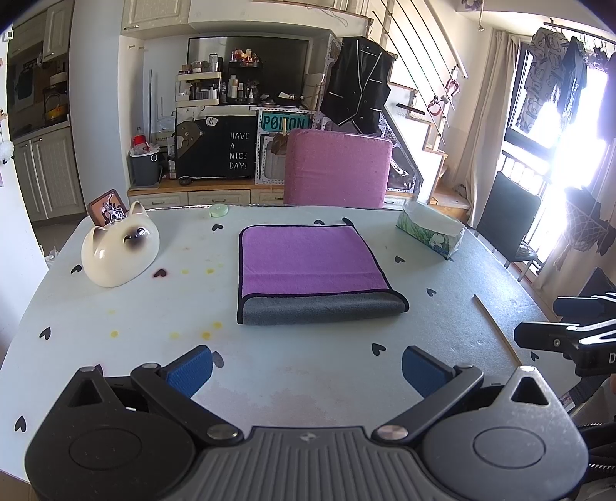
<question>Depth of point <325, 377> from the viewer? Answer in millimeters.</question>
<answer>Depth: 400 millimeters.</answer>
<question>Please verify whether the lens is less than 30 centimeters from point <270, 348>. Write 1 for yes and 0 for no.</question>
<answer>0</answer>
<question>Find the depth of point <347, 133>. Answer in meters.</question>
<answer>About 1.76 meters.</answer>
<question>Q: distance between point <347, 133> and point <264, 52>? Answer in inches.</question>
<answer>~41 inches</answer>
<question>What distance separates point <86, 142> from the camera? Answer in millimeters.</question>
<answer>1468 millimeters.</answer>
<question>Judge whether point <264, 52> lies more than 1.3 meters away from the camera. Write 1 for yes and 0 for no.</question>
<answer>1</answer>
